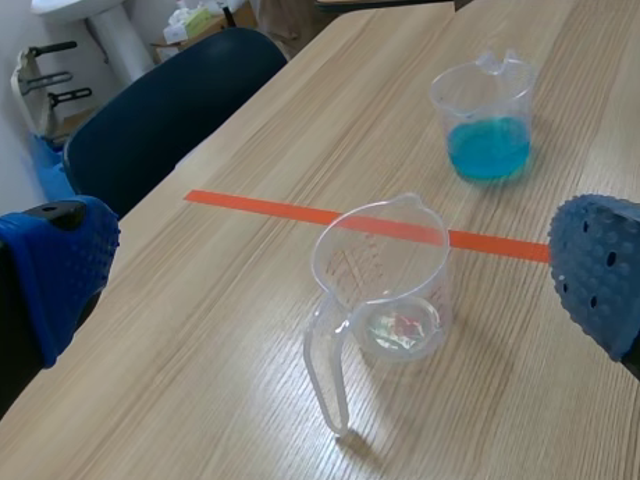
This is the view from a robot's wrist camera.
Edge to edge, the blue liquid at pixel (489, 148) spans 7.1 cm.
